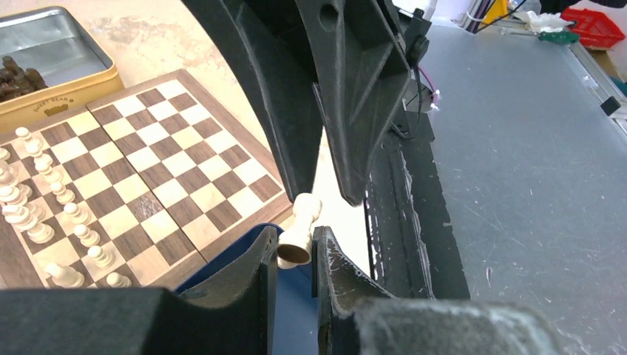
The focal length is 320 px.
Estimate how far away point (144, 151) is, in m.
0.39
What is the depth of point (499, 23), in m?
0.76
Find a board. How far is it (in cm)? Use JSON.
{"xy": [168, 170], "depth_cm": 37.6}
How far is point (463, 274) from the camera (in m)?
0.38
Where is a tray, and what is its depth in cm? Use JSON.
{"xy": [46, 41], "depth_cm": 47.9}
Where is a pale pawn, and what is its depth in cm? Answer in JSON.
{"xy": [68, 279], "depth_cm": 27.5}
